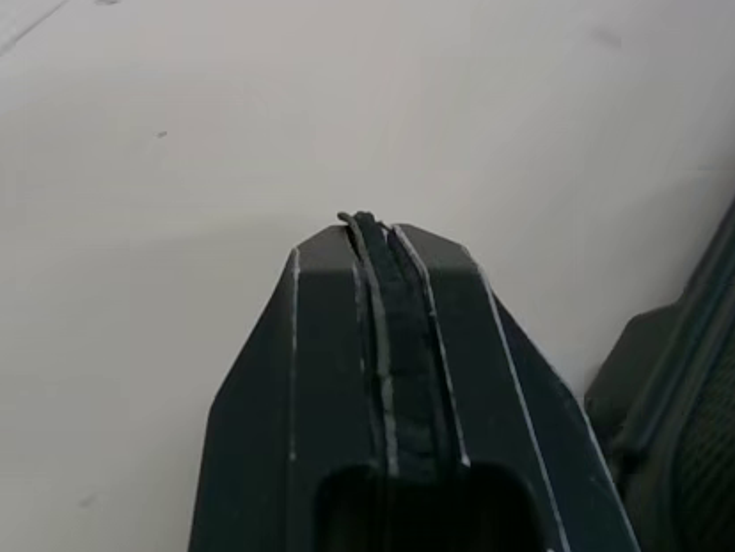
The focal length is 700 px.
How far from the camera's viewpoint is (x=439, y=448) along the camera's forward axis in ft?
0.190

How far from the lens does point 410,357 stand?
0.207 ft

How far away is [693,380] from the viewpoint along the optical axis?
85mm

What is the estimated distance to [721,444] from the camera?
75mm

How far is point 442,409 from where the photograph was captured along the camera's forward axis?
0.060 metres

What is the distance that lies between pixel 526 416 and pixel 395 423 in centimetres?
1.1

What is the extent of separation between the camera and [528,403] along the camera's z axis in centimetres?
6.1

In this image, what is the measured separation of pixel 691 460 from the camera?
7.8 cm

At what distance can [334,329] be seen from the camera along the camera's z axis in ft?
0.209

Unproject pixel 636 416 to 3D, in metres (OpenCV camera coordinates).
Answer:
(0.034, 0.018, 0.089)

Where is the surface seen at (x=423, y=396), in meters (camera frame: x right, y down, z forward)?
(0.005, 0.010, 0.061)

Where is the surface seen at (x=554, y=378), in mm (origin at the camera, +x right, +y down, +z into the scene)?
(17, 9, 63)

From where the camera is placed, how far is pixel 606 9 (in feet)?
0.562
